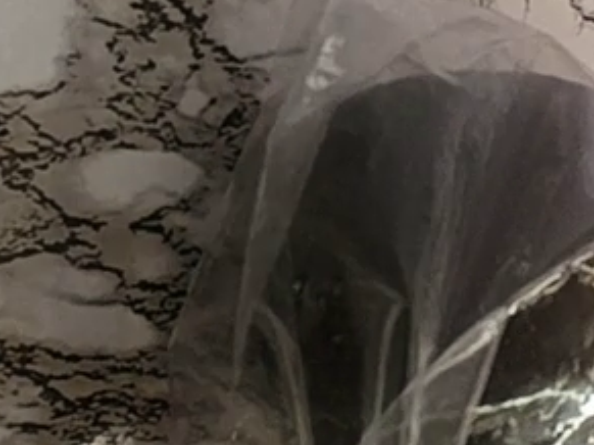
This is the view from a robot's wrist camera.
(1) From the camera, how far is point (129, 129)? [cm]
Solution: 9.8 cm
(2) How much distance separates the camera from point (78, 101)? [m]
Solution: 0.092 m
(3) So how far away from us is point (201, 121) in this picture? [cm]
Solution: 10.6 cm
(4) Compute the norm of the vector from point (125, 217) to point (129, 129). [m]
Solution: 0.013 m
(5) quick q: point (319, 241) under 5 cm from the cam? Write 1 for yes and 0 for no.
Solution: 0
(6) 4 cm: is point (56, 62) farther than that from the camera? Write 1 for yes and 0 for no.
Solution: 1
